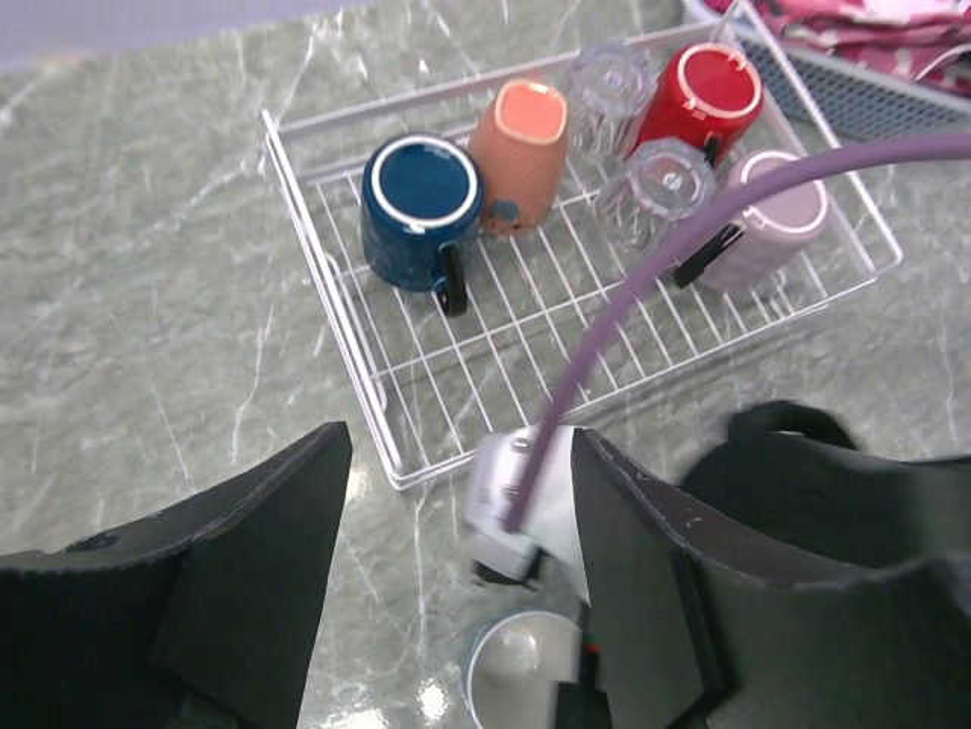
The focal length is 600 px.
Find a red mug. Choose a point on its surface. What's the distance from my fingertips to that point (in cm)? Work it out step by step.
Where the fingertips would meet: at (459, 439), depth ≈ 14.9 cm
Red mug: at (706, 105), depth ≈ 45.2 cm
Ahead = object depth − fingertip depth = 45.2 − 14.9 = 30.3 cm
Right of the fingertips ≈ 17.7 cm
Down from the fingertips ≈ -21.9 cm
Total distance = √(ahead² + right² + down²) = √(30.3² + 17.7² + (-21.9)²) = 41.4 cm
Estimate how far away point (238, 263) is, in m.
0.498
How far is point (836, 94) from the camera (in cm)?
56.4
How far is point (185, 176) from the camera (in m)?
0.513
